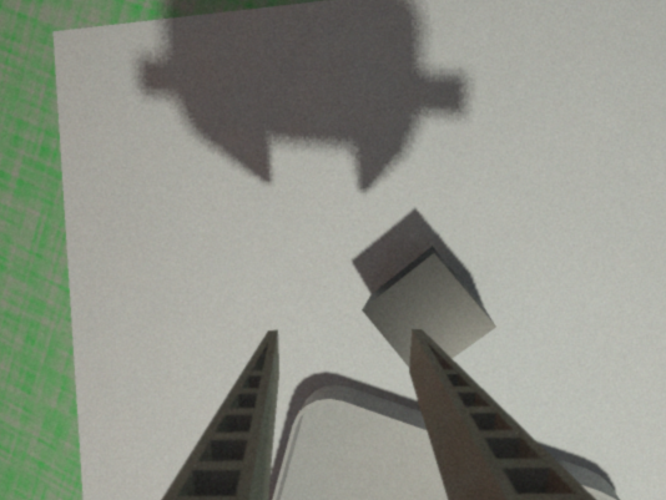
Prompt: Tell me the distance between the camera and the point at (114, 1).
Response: The depth is 11.7 in.

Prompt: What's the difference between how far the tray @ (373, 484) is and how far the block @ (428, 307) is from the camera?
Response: Around 2.2 in deeper.

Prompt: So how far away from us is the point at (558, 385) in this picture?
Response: Around 10.6 in.

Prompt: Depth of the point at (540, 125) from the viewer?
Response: The camera is 10.2 in from the point at (540, 125).

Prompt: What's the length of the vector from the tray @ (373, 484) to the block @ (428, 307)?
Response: It comes to 5.0 in.

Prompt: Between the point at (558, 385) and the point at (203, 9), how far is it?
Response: Roughly 11.6 in in a straight line.

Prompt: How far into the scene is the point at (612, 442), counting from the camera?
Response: Looks like 10.5 in.

